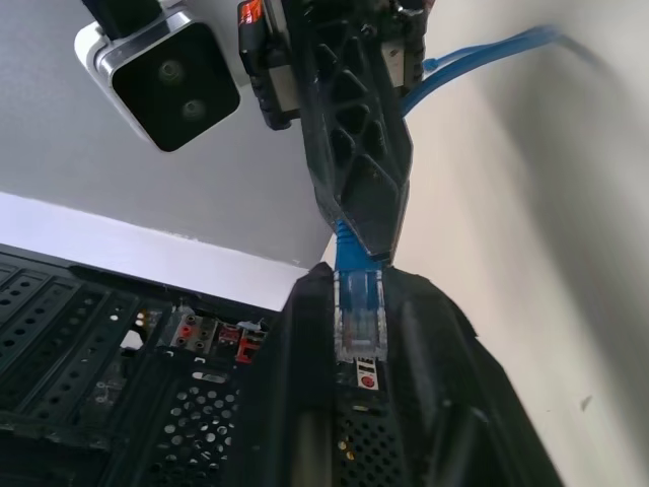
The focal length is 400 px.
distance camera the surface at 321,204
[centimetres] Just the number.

10.1

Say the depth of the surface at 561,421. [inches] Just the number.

6.2

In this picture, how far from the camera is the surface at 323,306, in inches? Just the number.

3.1

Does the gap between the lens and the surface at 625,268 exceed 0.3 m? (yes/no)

no

